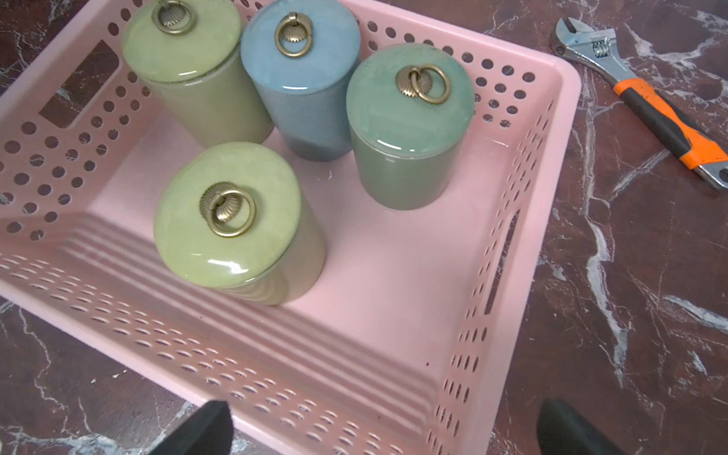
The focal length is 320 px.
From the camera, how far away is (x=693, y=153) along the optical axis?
0.834ft

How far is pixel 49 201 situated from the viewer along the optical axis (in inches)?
10.15

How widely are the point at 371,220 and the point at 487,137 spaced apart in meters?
0.12

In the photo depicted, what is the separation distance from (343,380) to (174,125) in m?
0.26

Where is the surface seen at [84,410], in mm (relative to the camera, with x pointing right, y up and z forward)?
(-195, -120, 238)

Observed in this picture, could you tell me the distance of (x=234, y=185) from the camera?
6.93 inches

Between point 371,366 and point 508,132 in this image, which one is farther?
point 508,132

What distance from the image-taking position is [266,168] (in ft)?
0.60

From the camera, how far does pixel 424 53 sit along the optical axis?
202 millimetres

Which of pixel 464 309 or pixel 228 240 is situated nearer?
pixel 228 240

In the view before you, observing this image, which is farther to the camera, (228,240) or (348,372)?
(348,372)

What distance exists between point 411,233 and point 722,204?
0.26 metres

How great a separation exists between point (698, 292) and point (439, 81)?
0.25m

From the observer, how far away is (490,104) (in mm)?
256

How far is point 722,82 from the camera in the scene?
0.29m

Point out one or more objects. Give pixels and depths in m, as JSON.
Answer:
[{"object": "orange-handled wrench", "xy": [653, 106], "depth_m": 0.270}, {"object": "pink basket", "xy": [278, 371], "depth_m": 0.233}]

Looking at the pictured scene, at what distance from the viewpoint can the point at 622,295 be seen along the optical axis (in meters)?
0.23

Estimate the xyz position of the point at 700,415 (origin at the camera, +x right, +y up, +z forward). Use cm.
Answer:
(23.0, -11.9, 20.7)
